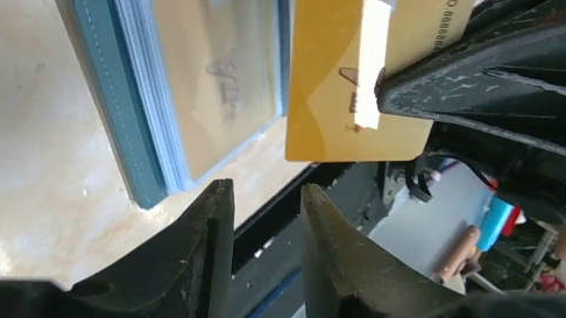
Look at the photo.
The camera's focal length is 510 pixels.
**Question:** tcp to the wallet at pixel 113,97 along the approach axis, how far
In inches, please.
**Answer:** Around 1.4 in

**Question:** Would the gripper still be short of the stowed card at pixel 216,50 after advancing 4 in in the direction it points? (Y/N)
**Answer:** N

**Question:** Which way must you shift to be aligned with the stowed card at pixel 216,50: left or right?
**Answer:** Left

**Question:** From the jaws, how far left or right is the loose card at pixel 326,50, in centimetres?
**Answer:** 2.0 cm to the right

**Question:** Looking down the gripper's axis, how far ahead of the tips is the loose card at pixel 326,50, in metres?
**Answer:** Around 0.044 m

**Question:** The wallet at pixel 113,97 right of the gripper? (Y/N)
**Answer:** N

